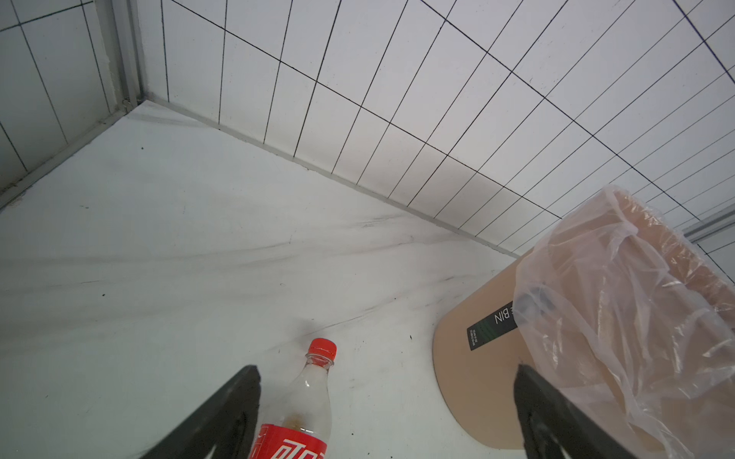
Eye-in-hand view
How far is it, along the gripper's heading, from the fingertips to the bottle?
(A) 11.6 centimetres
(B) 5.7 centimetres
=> B
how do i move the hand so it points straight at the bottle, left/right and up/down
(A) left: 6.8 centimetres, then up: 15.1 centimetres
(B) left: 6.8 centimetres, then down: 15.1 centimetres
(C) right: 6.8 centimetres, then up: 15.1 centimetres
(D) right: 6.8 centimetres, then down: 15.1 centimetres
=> B
